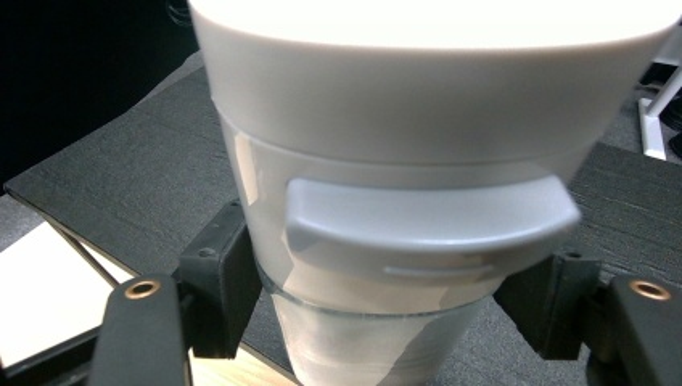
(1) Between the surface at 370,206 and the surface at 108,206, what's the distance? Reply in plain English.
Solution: My estimate is 26.7 centimeters.
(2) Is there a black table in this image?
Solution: Yes
